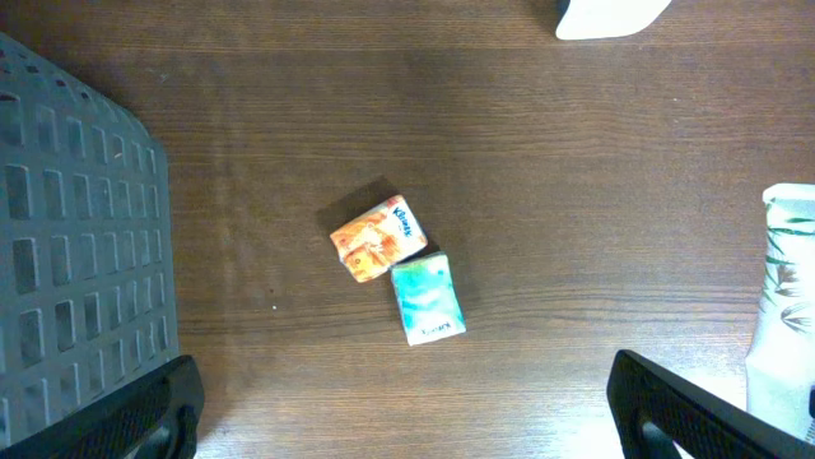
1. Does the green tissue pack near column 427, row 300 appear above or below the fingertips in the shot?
above
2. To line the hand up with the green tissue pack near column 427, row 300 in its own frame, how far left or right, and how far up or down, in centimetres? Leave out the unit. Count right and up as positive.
(1.7, -14.7)
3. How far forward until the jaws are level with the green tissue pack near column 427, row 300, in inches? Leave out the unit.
9.3
